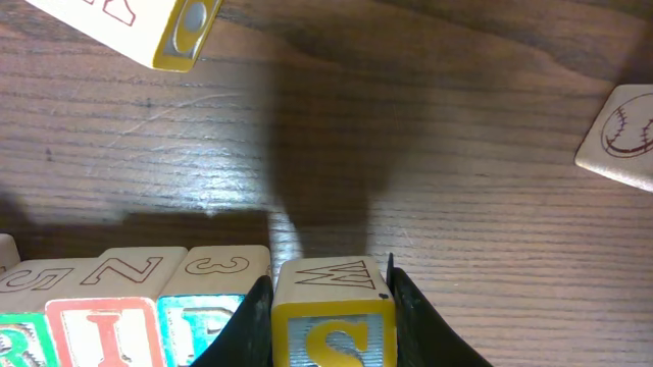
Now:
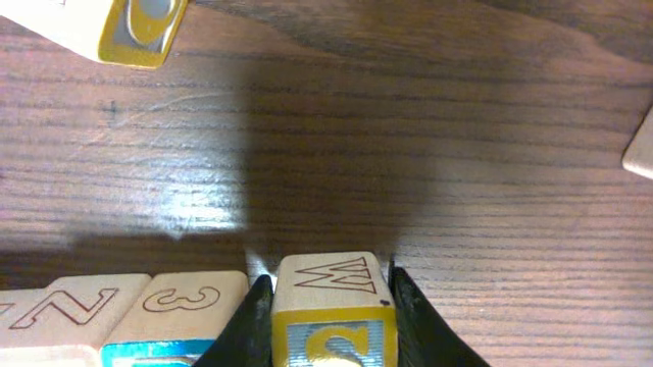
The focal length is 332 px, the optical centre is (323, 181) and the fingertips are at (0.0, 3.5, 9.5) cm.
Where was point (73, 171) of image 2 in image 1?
[112, 157]
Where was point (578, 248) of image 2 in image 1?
[538, 232]
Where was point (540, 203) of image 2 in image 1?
[506, 193]
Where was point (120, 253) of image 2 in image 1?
[151, 228]
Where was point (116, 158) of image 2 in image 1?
[149, 146]
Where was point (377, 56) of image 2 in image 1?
[371, 66]
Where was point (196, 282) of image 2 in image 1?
[227, 253]
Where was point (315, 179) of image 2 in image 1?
[318, 169]
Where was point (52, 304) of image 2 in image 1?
[110, 267]
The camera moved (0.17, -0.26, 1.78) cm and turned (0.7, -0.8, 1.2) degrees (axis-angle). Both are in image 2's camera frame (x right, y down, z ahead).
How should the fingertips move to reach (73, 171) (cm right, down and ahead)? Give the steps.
In image 1: (112, 157)
Lens distortion: small
Corrected for the turn = (112, 157) rotated by (-0.7, 0.8, -1.2) degrees = (118, 166)
Shift in x = 118 − 73 = 45 px
Pixels from centre = 118 − 323 = -205 px
Depth = (focal length × move right − pixels from centre × move ahead) ÷ shift = (332 × 0.17 − (-205) × 1.78) ÷ 45 = (56.44 − (-364.9)) ÷ 45 = 421.34 ÷ 45 = 9.4 cm
Right of the camera = (x − centre x) × depth ÷ focal length = (73 − 323) × 9.4 ÷ 332 = -7.1 cm
Down from the camera = (y − centre y) × depth ÷ focal length = (171 − 181) × 9.4 ÷ 332 = -0.3 cm
Offset = (right, down, depth) − fingertips = (-7.1, -0.3, 9.4) − (0.0, 3.5, 9.5) = (-7.1, -3.8, -0.1) cm
Between the fingers? no
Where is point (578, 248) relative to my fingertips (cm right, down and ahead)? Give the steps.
In image 1: (538, 232)
Lens distortion: small
Corrected for the turn = (538, 232) rotated by (-0.7, 0.8, -1.2) degrees = (546, 232)
Shift in x = 546 − 578 = -32 px
Pixels from centre = 546 − 323 = 223 px
Depth = (focal length × move right − pixels from centre × move ahead) ÷ shift = (332 × 0.17 − 223 × 1.78) ÷ (-32) = (56.44 − 396.94) ÷ (-32) = -340.5 ÷ (-32) = 10.6 cm
Right of the camera = (x − centre x) × depth ÷ focal length = (578 − 323) × 10.6 ÷ 332 = 8.1 cm
Down from the camera = (y − centre y) × depth ÷ focal length = (248 − 181) × 10.6 ÷ 332 = 2.1 cm
Offset = (right, down, depth) − fingertips = (8.1, 2.1, 10.6) − (0.0, 3.5, 9.5) = (8.1, -1.4, 1.1) cm
Between the fingers? no
